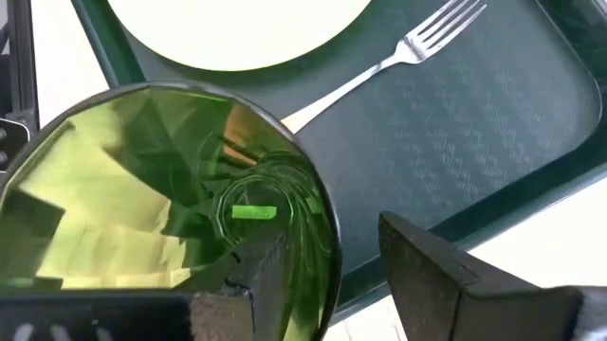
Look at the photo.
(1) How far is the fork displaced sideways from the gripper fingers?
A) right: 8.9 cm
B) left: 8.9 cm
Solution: A
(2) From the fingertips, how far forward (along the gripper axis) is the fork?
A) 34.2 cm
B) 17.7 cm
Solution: B
